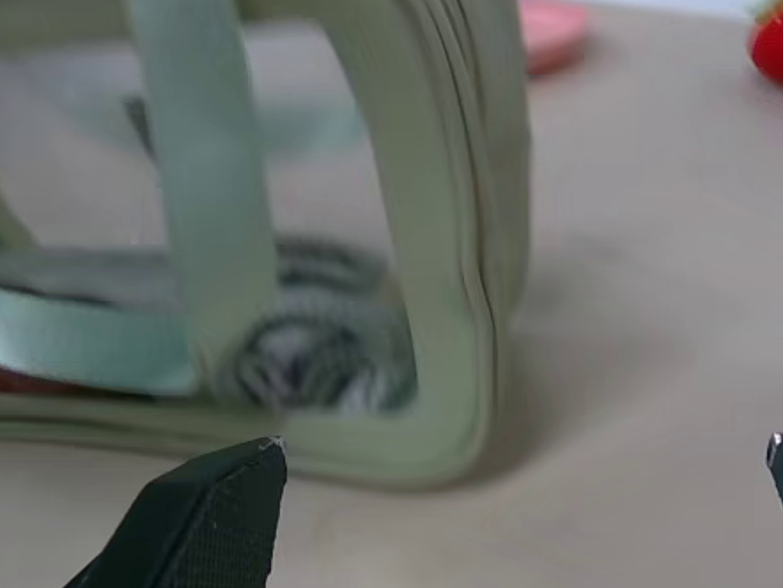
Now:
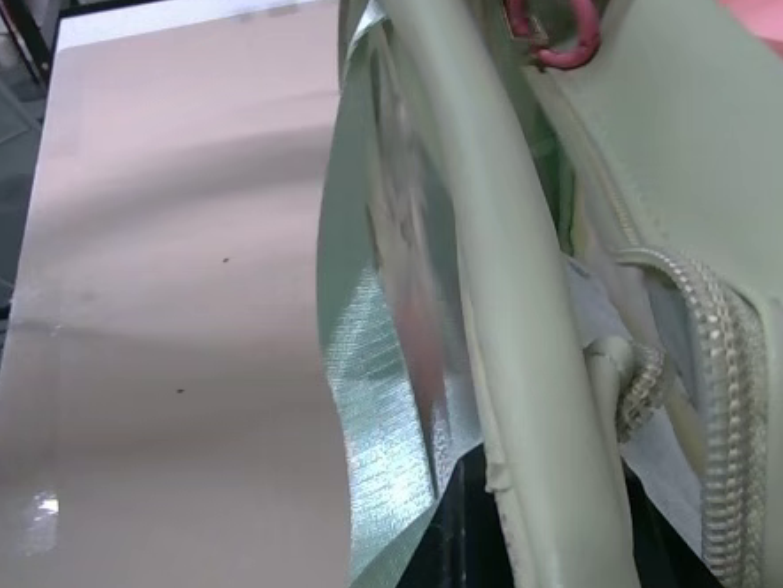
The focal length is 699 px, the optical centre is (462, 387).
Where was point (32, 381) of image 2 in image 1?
out of view
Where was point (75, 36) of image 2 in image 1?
out of view
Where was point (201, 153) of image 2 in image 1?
out of view
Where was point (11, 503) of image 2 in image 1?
out of view
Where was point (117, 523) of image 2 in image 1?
out of view
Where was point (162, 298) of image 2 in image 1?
out of view
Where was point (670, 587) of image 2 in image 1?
on the gripper
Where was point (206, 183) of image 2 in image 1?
out of view
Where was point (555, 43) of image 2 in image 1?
out of view
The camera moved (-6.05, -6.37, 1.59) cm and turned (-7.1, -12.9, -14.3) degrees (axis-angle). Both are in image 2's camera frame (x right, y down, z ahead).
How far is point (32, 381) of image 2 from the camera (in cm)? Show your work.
Match in image 1: out of view, so can't triangulate
Depth: about 30.8 cm
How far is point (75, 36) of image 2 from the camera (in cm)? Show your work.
Match in image 1: out of view, so can't triangulate
Depth: about 65.5 cm
